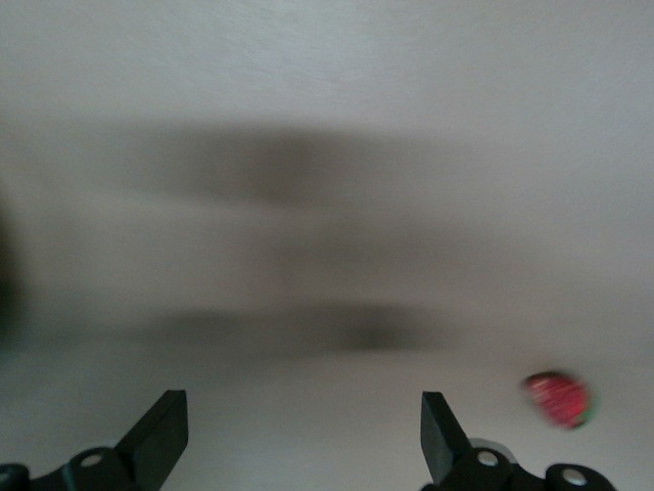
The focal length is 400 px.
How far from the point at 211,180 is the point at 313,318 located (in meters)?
0.088

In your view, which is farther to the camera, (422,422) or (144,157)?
(144,157)

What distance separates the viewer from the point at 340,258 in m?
0.201

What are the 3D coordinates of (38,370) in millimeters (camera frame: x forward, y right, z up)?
(207, -154, -64)

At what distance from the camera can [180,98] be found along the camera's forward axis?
0.551ft

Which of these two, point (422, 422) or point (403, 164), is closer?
point (422, 422)

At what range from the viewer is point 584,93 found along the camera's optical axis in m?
0.184

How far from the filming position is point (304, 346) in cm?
21.7

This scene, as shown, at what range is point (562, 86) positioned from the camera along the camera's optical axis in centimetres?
18.2

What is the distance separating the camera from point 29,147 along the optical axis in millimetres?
169

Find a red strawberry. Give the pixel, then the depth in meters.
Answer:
(557,399), 0.241 meters

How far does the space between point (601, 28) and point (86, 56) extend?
0.723 feet

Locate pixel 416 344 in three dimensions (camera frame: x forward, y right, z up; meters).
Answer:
(0.225, 0.049, -0.053)

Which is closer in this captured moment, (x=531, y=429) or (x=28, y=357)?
(x=28, y=357)

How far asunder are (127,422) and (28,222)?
0.122 metres

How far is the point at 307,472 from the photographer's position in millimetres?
252

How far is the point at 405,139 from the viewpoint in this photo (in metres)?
0.183

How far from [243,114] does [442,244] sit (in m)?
0.116
